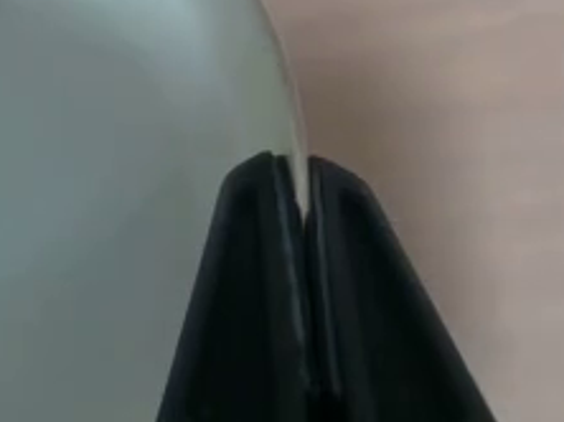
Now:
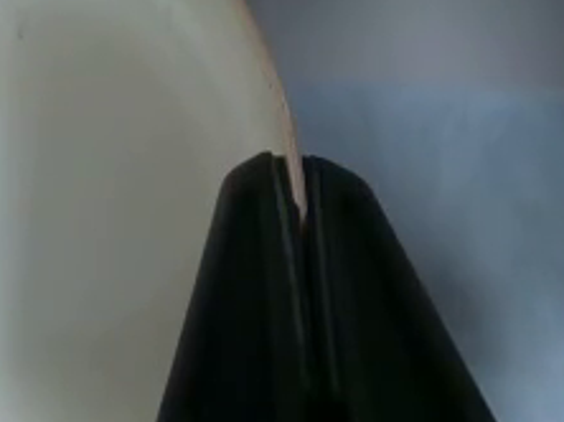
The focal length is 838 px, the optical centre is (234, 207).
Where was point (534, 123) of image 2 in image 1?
hidden
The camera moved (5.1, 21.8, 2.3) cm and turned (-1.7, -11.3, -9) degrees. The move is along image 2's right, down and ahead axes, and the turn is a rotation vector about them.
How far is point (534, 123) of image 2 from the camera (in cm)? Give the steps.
In image 1: hidden, so can't triangulate
Depth: about 78.3 cm
